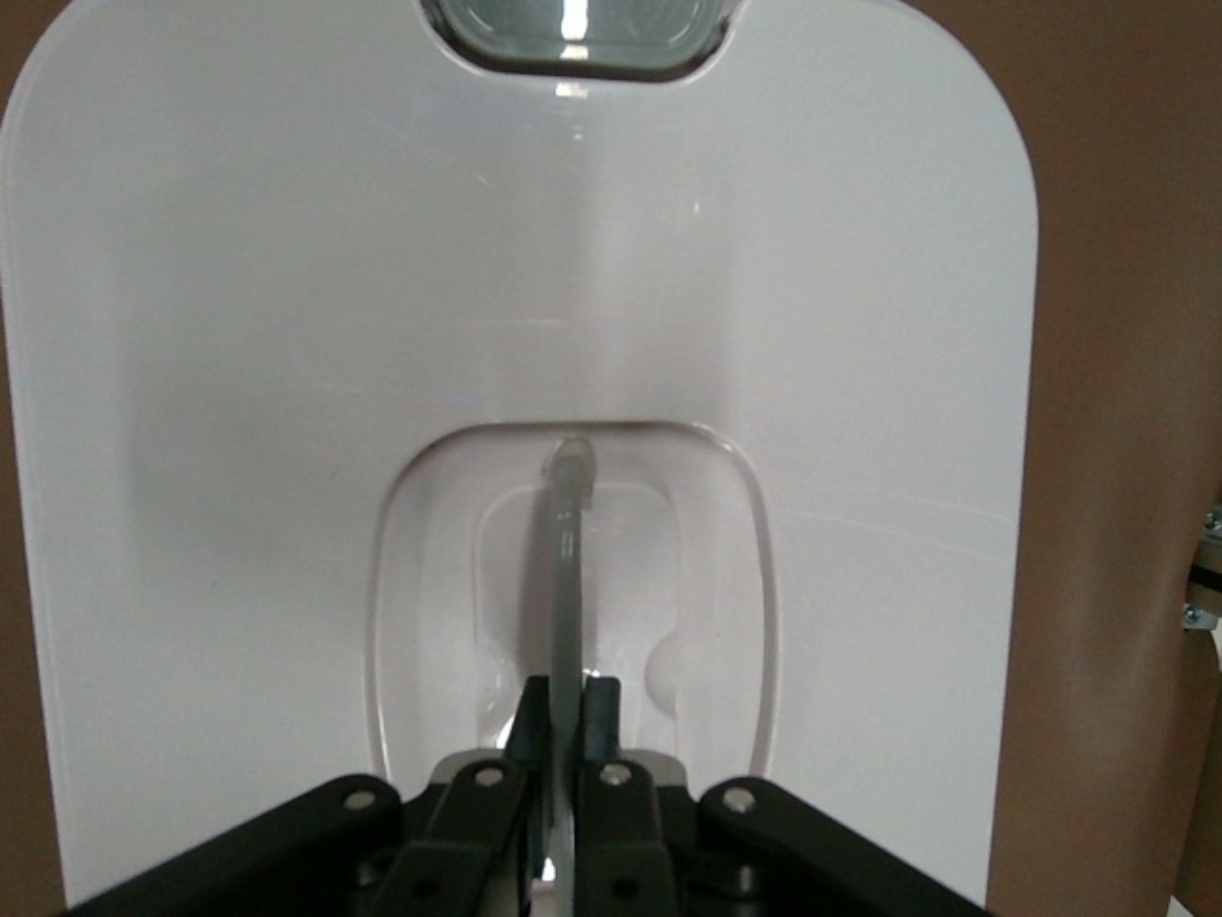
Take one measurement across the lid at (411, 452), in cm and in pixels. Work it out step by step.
Physical size ≈ 23.1 cm
Endpoints: (18, 452), (1022, 452)
Size in the image = 1022 − 18 = 1004 px
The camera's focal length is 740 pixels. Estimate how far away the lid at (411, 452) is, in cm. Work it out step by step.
Depth = focal length × physical size ÷ size in the image = 740 × 23.1 ÷ 1004 = 17.0 cm
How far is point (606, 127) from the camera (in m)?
0.160
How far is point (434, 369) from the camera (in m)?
0.167
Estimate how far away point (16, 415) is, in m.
0.156
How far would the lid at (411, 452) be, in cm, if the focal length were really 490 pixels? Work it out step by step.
Depth = focal length × physical size ÷ size in the image = 490 × 23.1 ÷ 1004 = 11.3 cm
